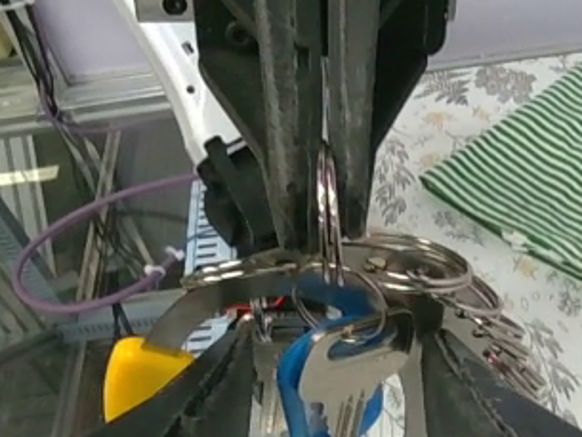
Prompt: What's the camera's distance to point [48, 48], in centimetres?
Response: approximately 81.1cm

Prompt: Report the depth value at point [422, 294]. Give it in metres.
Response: approximately 0.128m

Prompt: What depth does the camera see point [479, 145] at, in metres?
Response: approximately 0.661m

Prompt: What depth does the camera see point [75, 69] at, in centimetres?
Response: approximately 83.5cm

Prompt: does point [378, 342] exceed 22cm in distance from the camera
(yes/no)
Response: no

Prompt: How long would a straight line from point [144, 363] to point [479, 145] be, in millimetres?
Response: approximately 558mm

